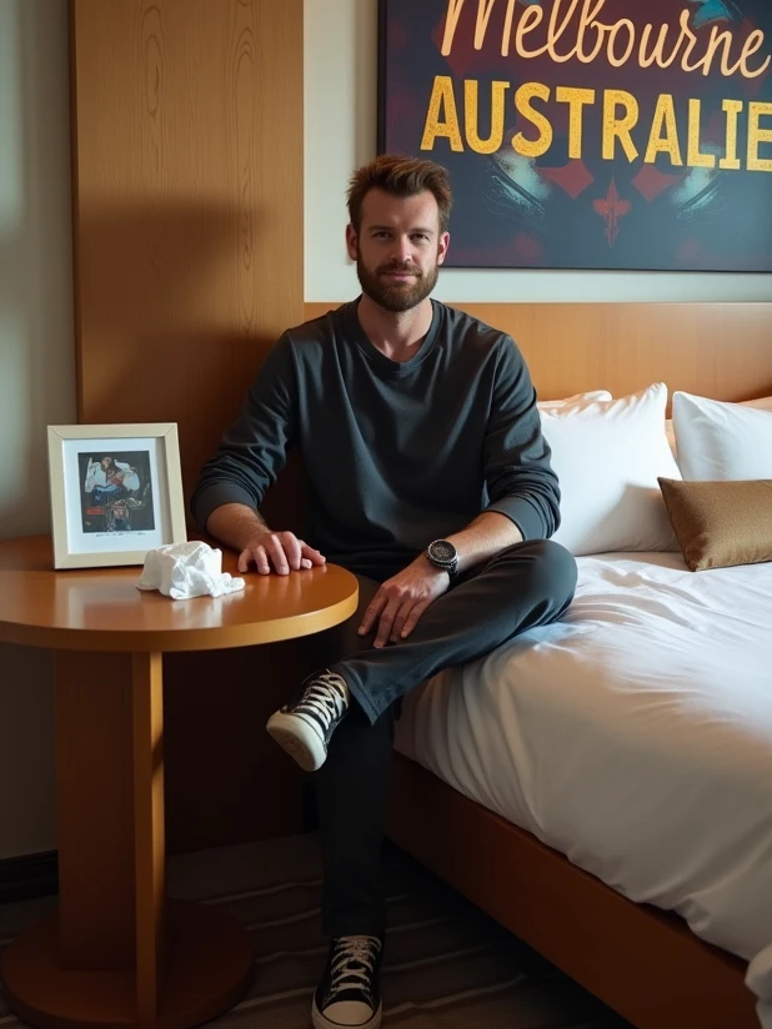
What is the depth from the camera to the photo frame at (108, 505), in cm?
211.1
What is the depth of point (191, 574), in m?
1.916
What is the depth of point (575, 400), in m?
2.988
